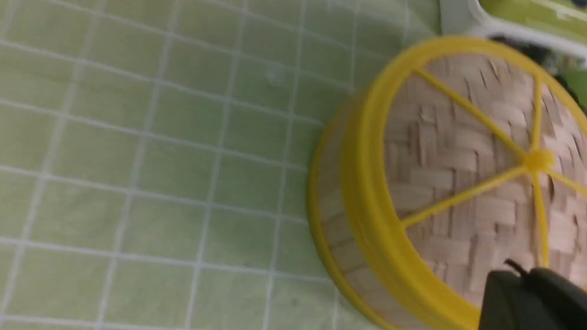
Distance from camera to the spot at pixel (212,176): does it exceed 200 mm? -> yes
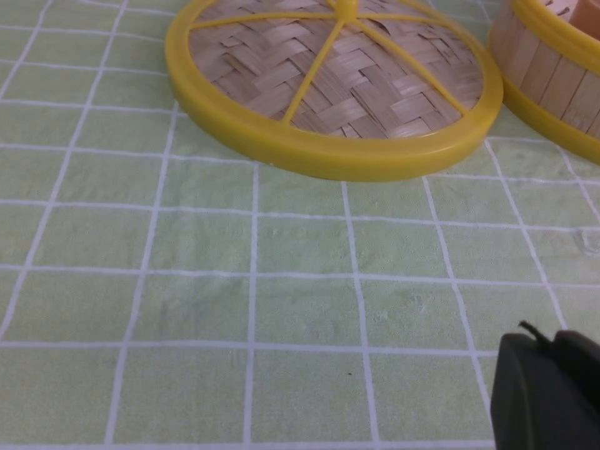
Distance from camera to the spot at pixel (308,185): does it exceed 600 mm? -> no
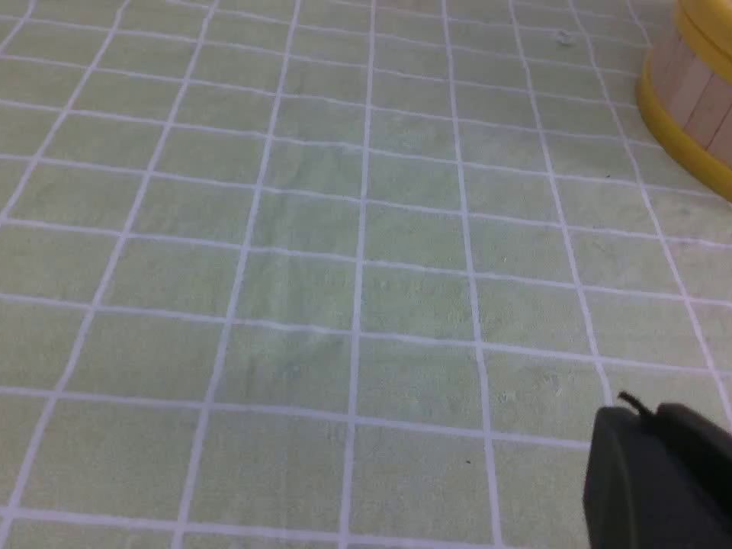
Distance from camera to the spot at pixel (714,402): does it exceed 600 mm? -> no
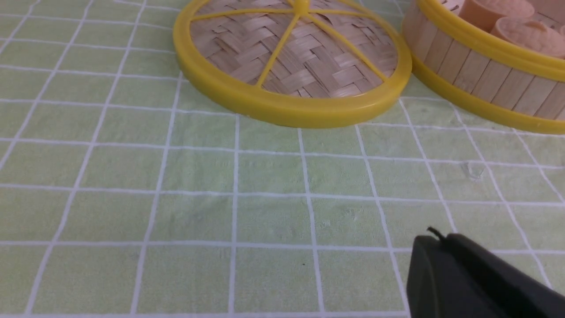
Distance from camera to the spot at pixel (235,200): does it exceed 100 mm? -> yes
